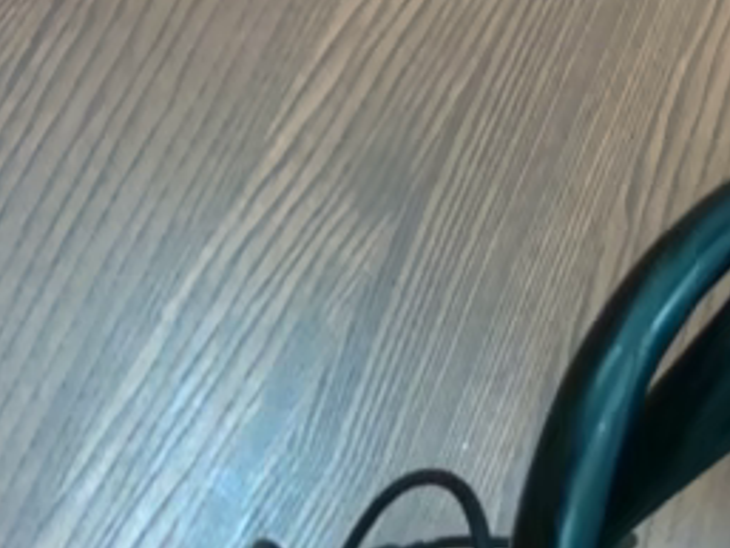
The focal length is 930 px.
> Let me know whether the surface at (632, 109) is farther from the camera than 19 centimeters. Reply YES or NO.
YES
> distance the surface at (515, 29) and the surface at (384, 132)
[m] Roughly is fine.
0.09 meters
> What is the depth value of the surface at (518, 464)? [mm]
395 millimeters
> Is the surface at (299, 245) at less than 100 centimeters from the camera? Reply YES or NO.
YES
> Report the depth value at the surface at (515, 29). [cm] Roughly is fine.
46 centimeters
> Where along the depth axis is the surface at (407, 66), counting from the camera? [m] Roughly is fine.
0.46 meters
